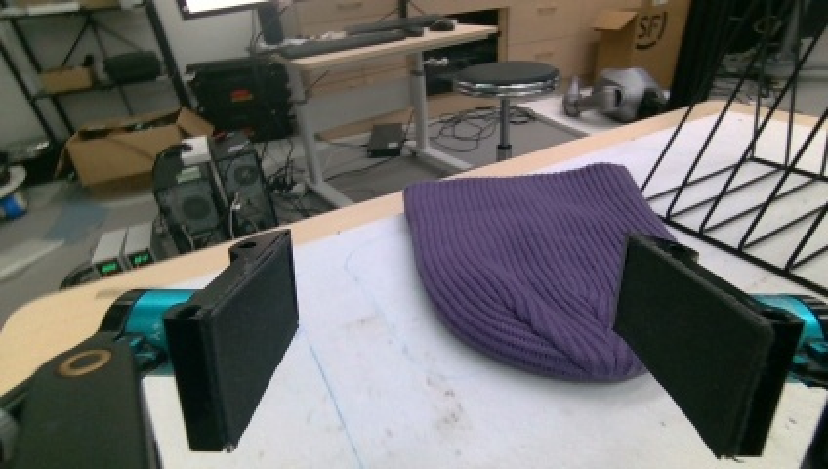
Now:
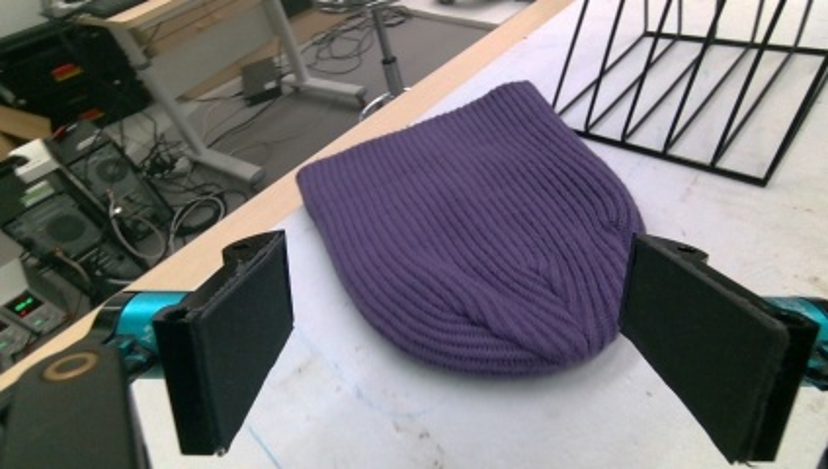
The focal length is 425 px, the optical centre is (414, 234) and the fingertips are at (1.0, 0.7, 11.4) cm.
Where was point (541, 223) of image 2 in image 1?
[602, 268]
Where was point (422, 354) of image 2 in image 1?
[468, 331]
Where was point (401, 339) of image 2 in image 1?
[454, 315]
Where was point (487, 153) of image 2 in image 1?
[570, 209]
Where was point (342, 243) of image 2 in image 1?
[427, 240]
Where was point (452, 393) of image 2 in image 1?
[483, 371]
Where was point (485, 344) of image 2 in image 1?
[524, 336]
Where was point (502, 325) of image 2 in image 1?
[543, 325]
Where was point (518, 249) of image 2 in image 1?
[575, 279]
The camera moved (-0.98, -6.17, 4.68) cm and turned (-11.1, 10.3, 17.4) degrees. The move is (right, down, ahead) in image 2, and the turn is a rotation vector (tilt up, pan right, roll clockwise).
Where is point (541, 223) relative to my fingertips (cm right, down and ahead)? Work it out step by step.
Match in image 1: (602, 268)
Lens distortion: small
Corrected for the turn = (602, 268) rotated by (11.1, -10.3, -17.4) degrees = (509, 143)
Shift in y = 143 − 223 = -80 px
Pixels from centre = 143 − 234 = -91 px
Depth = (focal length × move down − pixels from centre × move ahead) / shift = (425 × (-6.17) − (-91) × 4.68) / (-80) = (-2622.25 − (-425.88)) / (-80) = -2196.37 / (-80) = 27.5 cm
Right of the camera = (x − centre x) × depth / focal length = (541 − 414) × 27.5 / 425 = 8.2 cm
Down from the camera = (y − centre y) × depth / focal length = (223 − 234) × 27.5 / 425 = -0.7 cm
From the fingertips = (right, down, depth) − fingertips = (8.2, -0.7, 27.5) − (1.0, 0.7, 11.4) = (7.2, -1.4, 16.1) cm
Between the fingers? no
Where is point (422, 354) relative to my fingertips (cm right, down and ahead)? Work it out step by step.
Match in image 1: (468, 331)
Lens distortion: small
Corrected for the turn = (468, 331) rotated by (11.1, -10.3, -17.4) degrees = (405, 239)
Shift in y = 239 − 354 = -115 px
Pixels from centre = 239 − 234 = 5 px
Depth = (focal length × move down − pixels from centre × move ahead) / shift = (425 × (-6.17) − 5 × 4.68) / (-115) = (-2622.25 − 23.4) / (-115) = -2645.65 / (-115) = 23.0 cm
Right of the camera = (x − centre x) × depth / focal length = (422 − 414) × 23.0 / 425 = 0.4 cm
Down from the camera = (y − centre y) × depth / focal length = (354 − 234) × 23.0 / 425 = 6.5 cm
From the fingertips = (right, down, depth) − fingertips = (0.4, 6.5, 23.0) − (1.0, 0.7, 11.4) = (-0.6, 5.8, 11.6) cm
Between the fingers? no
